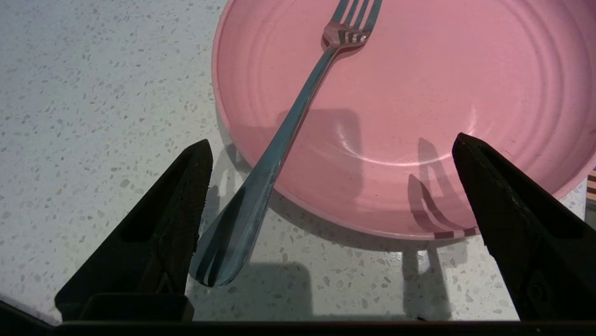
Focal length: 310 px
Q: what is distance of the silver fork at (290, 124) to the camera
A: ~16.4 centimeters
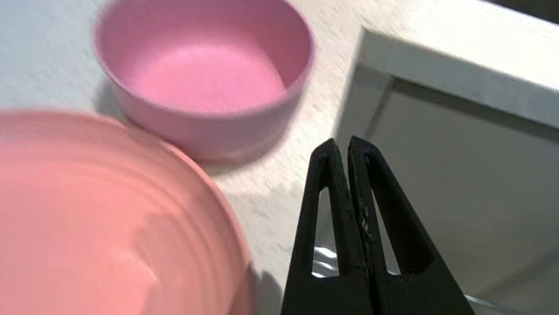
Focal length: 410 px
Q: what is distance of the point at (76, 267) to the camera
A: ~20.9 centimeters
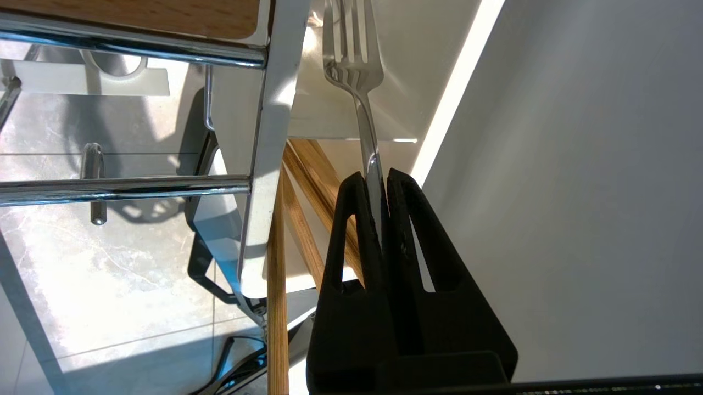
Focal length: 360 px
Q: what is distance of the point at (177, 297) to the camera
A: ~94.6 centimeters
